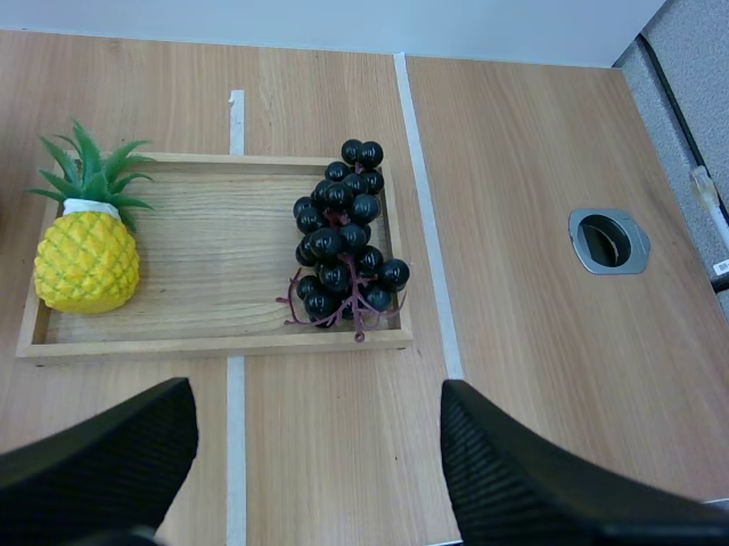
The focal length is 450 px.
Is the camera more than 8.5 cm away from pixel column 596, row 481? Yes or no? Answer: No
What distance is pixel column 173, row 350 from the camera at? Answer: Roughly 29.8 cm.
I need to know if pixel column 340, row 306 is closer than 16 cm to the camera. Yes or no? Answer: No
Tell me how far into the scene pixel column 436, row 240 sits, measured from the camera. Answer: That's 38.8 cm.
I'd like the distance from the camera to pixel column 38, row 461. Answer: Looks like 6.7 cm.
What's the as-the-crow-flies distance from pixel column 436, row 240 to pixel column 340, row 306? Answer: approx 12.4 cm
